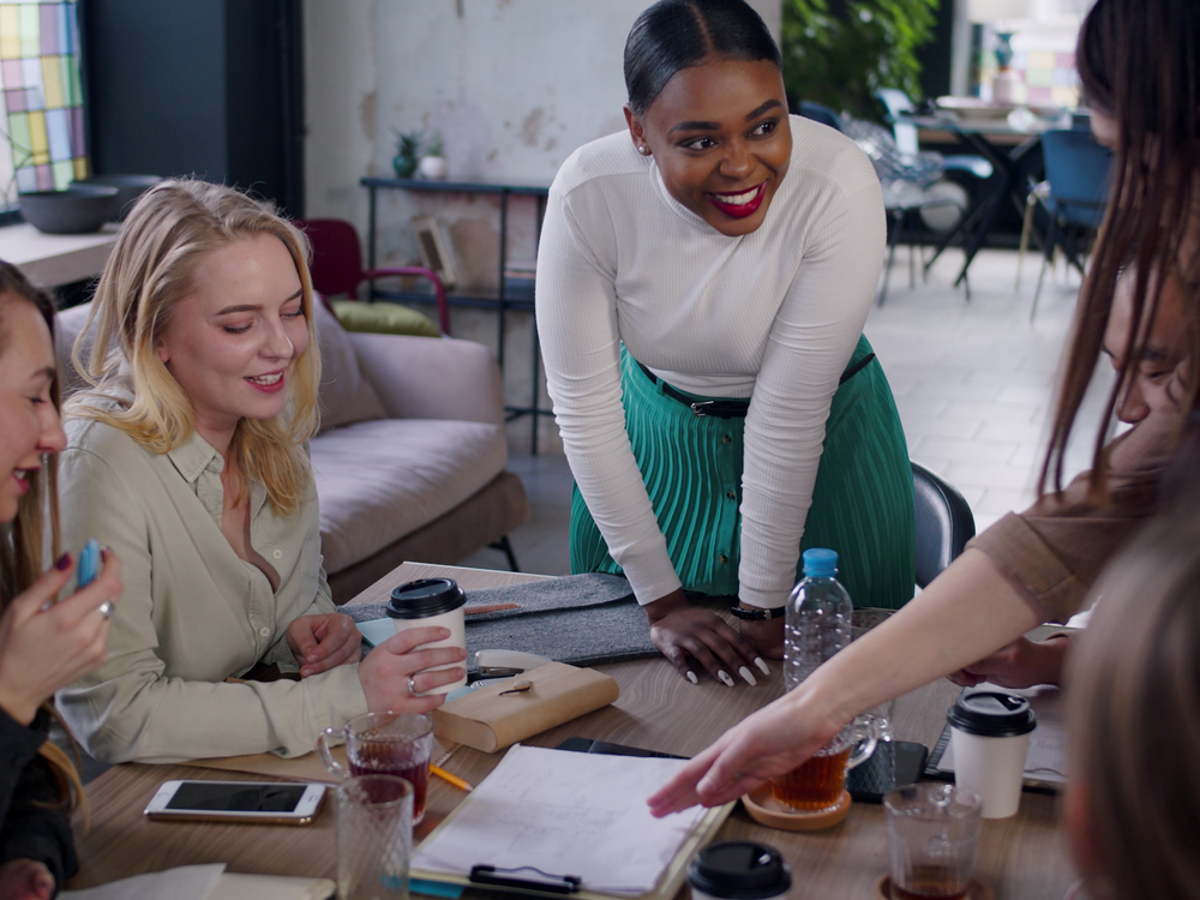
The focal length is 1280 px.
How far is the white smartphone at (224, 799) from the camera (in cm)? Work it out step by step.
Edge pixels: (150, 800), (321, 804)
Real size across the view ≈ 15.7 cm
Size in the image = √((321 - 150)² + (804 - 800)²) = 171 px
Depth = focal length × real size / size in the image = 1280 × 15.7 / 171 = 117.5 cm
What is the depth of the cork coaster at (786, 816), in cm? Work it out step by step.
Edge pixels: (740, 799), (848, 810)
Real size across the view ≈ 9.7 cm
Size in the image = √((848 - 740)² + (810 - 799)²) = 109 px
Depth = focal length × real size / size in the image = 1280 × 9.7 / 109 = 113.9 cm
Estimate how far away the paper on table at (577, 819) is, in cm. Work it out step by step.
Edge pixels: (412, 864), (706, 810)
Real size across the view ≈ 26.5 cm
Size in the image = √((706 - 412)² + (864 - 810)²) = 299 px
Depth = focal length × real size / size in the image = 1280 × 26.5 / 299 = 113.4 cm
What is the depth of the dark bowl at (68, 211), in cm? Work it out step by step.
Edge pixels: (18, 202), (115, 202)
Real size across the view ≈ 29.2 cm
Size in the image = 115 - 18 = 97 px
Depth = focal length × real size / size in the image = 1280 × 29.2 / 97 = 385.3 cm
